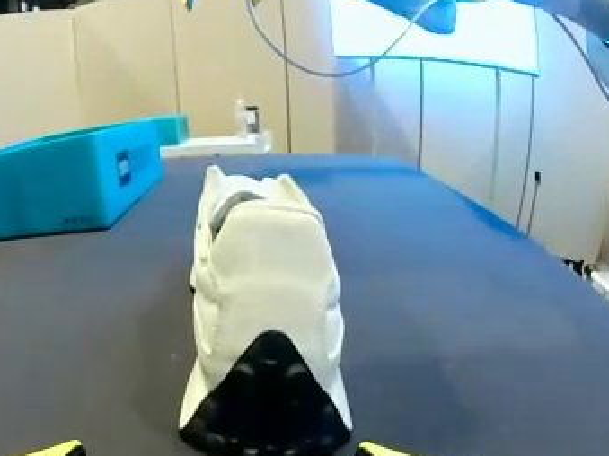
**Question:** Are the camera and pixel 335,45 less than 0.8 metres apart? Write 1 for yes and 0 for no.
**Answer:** 0

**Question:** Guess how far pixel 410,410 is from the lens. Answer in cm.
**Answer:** The camera is 20.2 centimetres from pixel 410,410.

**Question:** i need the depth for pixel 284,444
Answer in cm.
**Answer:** 15.6 centimetres.

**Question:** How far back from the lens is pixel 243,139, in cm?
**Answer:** Estimated at 201.4 centimetres.

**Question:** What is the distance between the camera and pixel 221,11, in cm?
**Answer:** The camera is 212.2 centimetres from pixel 221,11.

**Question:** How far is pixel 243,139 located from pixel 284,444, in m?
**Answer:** About 1.973 metres.

